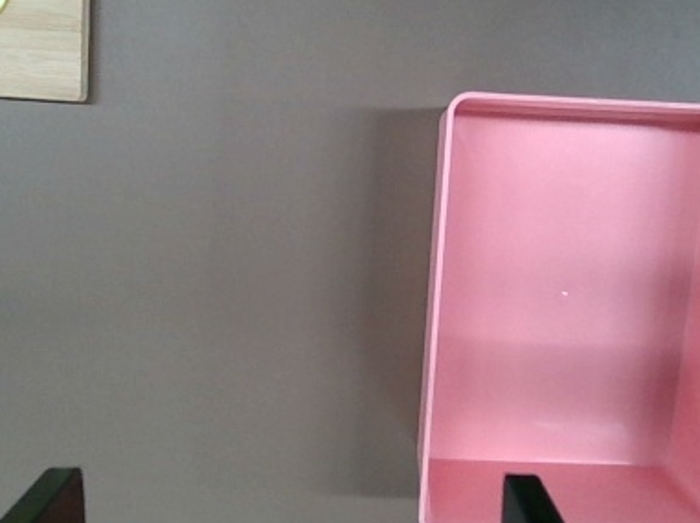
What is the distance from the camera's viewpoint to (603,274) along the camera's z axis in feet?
1.95

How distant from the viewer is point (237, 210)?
57.8cm

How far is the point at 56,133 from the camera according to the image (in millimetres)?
562

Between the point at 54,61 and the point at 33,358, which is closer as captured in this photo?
the point at 54,61

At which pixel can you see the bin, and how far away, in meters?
[581,300], 0.597 meters

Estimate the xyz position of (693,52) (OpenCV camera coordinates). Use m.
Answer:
(0.273, -0.167, 0.557)

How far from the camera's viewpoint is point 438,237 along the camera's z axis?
0.50 meters

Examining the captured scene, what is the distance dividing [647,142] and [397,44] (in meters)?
0.22

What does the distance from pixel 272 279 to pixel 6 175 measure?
0.758ft

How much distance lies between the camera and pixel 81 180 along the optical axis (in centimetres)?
57.0

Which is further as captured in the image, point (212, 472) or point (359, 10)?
point (212, 472)

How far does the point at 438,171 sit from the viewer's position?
0.56 m

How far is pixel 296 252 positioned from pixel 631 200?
27.7 centimetres

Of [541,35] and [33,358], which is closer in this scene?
[541,35]

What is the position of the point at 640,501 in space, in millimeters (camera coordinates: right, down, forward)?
(233, 193, 579)

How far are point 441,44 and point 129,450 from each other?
43.0 centimetres

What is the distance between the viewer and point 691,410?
23.60 inches

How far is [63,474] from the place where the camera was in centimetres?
14.6
